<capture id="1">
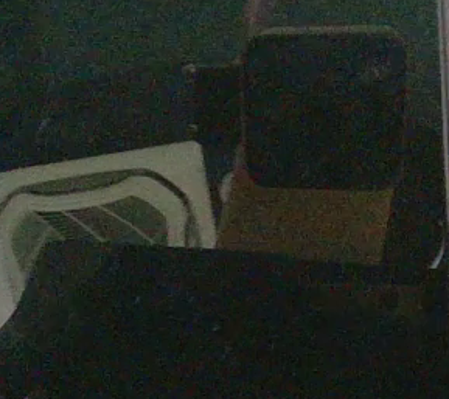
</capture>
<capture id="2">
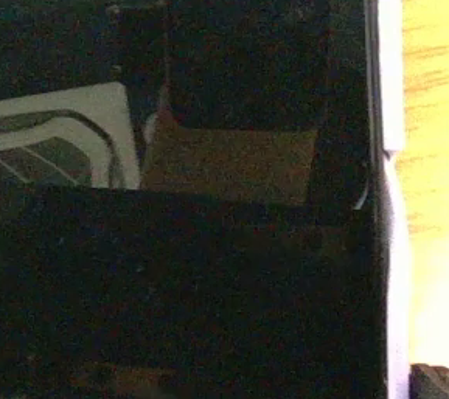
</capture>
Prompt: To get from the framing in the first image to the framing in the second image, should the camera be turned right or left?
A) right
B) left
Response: A)

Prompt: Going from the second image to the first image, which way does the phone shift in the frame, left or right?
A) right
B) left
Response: A)

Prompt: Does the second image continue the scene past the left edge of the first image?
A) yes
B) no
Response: B)

